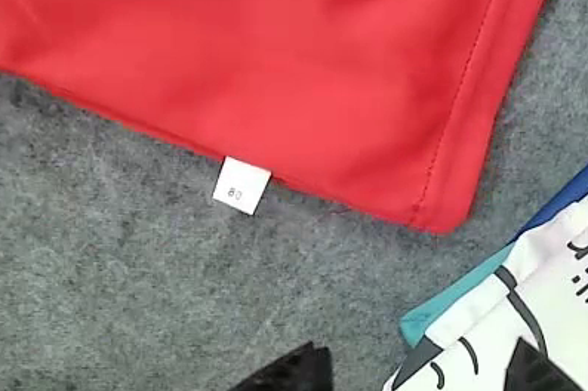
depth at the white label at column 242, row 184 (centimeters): 23
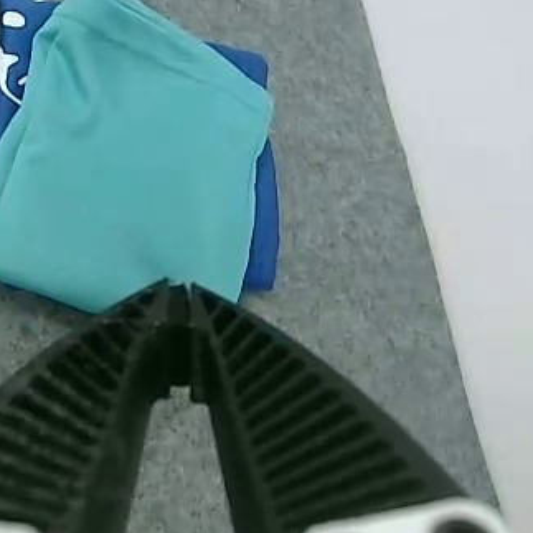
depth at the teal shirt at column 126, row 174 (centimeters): 38
